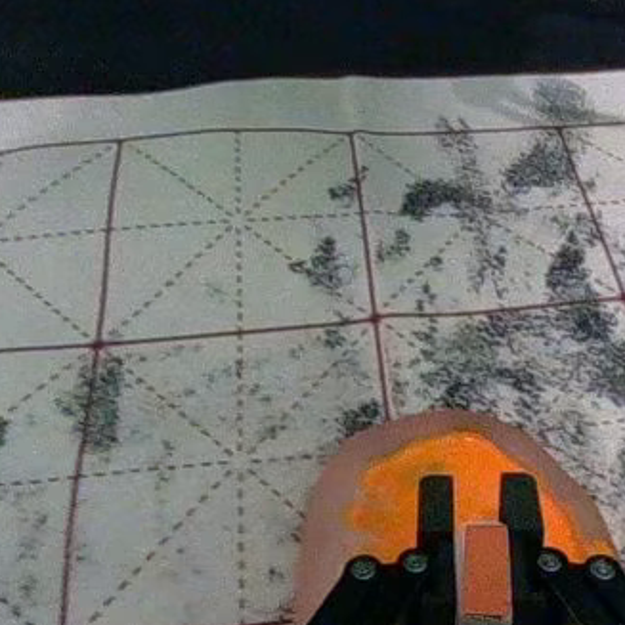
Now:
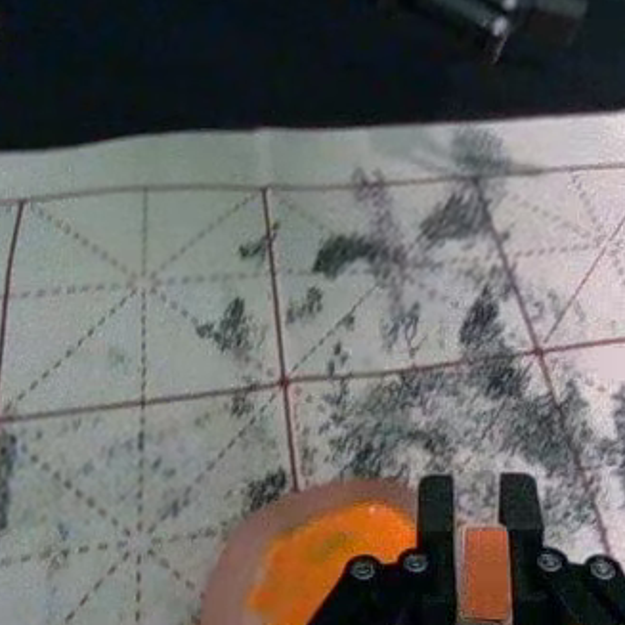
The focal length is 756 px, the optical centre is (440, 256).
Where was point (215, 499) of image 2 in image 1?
[310, 425]
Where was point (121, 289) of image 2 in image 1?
[217, 225]
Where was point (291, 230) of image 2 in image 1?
[379, 173]
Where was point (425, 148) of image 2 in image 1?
[509, 97]
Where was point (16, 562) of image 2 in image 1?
[126, 474]
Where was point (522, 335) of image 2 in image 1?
[608, 281]
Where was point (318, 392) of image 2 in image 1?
[408, 329]
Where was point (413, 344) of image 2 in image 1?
[500, 286]
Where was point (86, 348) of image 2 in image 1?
[185, 280]
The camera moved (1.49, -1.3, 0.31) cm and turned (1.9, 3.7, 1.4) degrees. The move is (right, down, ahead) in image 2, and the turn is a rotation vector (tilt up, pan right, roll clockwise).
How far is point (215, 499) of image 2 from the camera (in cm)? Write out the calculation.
In image 1: (310, 425)
Lens distortion: small
Without the rotation = (310, 425) rotated by (-1.9, -3.7, -1.4) degrees = (262, 458)
Disparity in x = 262 - 215 = 47 px
Pixels from centre = 262 - 440 = -178 px
Depth = (focal length · move right - pixels from centre · move ahead) / disparity = (756 · 1.49 - (-178) · 0.31) / 47 = (1126.44 - (-55.18)) / 47 = 1181.62 / 47 = 25.1 cm
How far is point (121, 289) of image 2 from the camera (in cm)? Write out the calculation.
In image 1: (217, 225)
Lens distortion: small
Without the rotation = (217, 225) rotated by (-1.9, -3.7, -1.4) degrees = (163, 256)
Disparity in x = 163 - 121 = 42 px
Pixels from centre = 163 - 440 = -277 px
Depth = (focal length · move right - pixels from centre · move ahead) / disparity = (756 · 1.49 - (-277) · 0.31) / 42 = (1126.44 - (-85.87)) / 42 = 1212.31 / 42 = 28.9 cm
